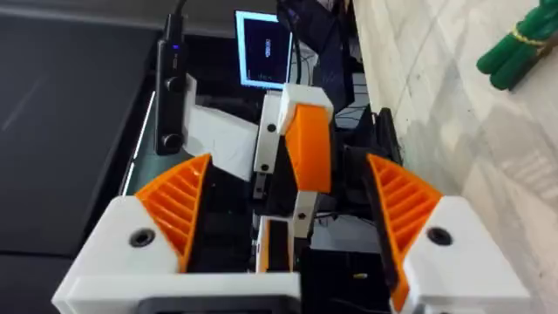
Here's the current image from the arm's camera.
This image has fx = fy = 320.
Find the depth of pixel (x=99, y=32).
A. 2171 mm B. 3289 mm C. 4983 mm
B
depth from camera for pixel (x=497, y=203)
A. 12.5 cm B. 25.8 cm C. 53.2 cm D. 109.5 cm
B
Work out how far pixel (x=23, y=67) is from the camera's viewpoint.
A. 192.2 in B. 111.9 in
B
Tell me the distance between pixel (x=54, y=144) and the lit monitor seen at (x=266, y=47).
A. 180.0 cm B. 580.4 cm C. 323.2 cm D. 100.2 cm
A
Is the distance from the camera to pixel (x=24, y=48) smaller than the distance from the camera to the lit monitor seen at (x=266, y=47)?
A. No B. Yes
A
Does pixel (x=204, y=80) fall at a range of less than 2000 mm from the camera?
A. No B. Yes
A
